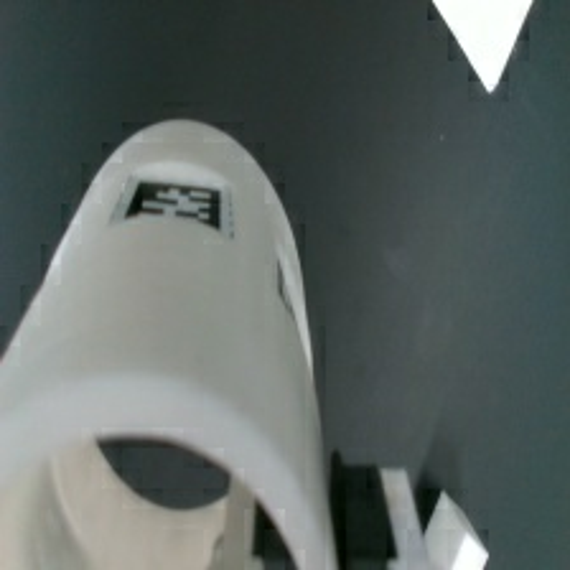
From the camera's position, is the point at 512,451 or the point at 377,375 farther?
the point at 512,451

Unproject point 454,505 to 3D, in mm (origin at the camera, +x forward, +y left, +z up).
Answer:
(278, -114, -87)

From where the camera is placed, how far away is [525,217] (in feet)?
0.876

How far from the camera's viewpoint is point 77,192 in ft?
0.730

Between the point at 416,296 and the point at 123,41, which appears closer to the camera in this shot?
the point at 123,41

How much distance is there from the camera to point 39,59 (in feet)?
0.692

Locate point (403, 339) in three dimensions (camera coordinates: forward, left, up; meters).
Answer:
(0.266, -0.076, -0.022)

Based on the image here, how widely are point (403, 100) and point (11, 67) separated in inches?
8.53

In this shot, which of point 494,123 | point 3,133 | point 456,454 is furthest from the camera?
point 456,454

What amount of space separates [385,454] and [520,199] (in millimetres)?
130

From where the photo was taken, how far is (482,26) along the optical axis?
245mm

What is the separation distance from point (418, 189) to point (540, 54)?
91 millimetres

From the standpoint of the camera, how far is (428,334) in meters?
0.268

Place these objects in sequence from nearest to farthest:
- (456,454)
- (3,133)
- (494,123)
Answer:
(3,133)
(494,123)
(456,454)

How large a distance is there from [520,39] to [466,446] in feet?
0.509

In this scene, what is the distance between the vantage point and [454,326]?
270mm

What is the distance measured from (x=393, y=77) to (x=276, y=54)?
71 mm

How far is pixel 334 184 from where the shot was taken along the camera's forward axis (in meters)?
0.245

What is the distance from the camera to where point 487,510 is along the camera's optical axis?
0.295 metres

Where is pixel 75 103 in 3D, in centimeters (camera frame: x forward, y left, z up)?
(21.7, 11.5, 5.4)

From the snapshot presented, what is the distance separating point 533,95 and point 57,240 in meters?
0.290

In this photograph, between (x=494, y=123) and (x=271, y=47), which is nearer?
(x=271, y=47)

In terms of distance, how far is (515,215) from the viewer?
0.266m
